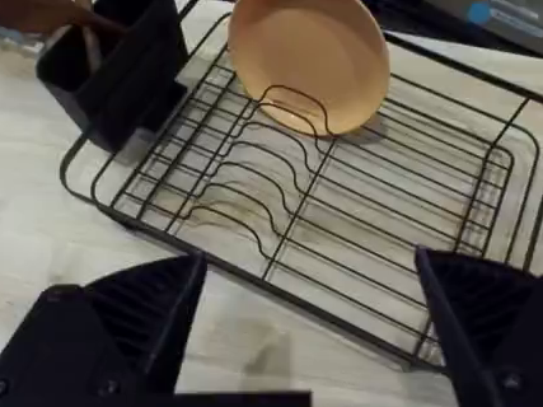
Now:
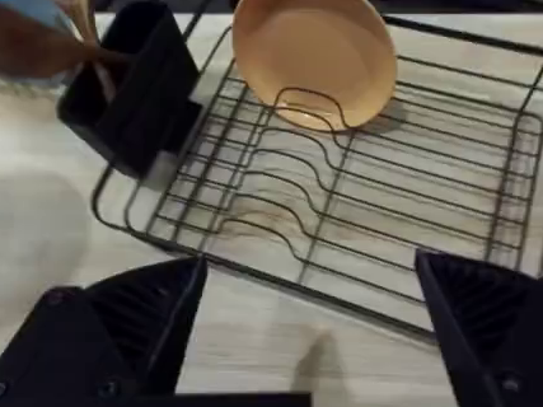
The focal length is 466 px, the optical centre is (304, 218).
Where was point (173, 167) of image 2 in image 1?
[148, 145]
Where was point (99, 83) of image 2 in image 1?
[85, 48]
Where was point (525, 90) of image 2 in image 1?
[501, 125]
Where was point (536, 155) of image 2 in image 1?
[501, 188]
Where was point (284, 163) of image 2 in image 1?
[262, 158]
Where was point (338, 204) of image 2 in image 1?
[311, 207]
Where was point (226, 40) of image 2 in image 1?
[221, 27]
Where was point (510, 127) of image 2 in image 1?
[481, 158]
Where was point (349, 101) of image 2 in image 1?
[335, 108]
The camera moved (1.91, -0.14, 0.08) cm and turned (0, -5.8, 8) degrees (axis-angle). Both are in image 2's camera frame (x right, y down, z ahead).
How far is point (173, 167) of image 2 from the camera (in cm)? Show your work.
In image 1: (148, 145)
Lens distortion: small
Corrected for the turn = (148, 145) rotated by (0, 5.8, -8) degrees = (190, 166)
Parallax in x = 190 - 173 = 17 px
Pixels from centre = 190 - 304 = -114 px
Depth = (focal length * move right - pixels from centre * move ahead) / parallax = (466 * 1.91 - (-114) * 0.08) / 17 = (890.06 - (-9.12)) / 17 = 899.18 / 17 = 52.9 cm
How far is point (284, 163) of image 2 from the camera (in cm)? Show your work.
In image 1: (262, 158)
Lens distortion: small
Corrected for the turn = (262, 158) rotated by (0, 5.8, -8) degrees = (301, 161)
Parallax in x = 301 - 284 = 17 px
Pixels from centre = 301 - 304 = -3 px
Depth = (focal length * move right - pixels from centre * move ahead) / parallax = (466 * 1.91 - (-3) * 0.08) / 17 = (890.06 - (-0.24)) / 17 = 890.3 / 17 = 52.4 cm
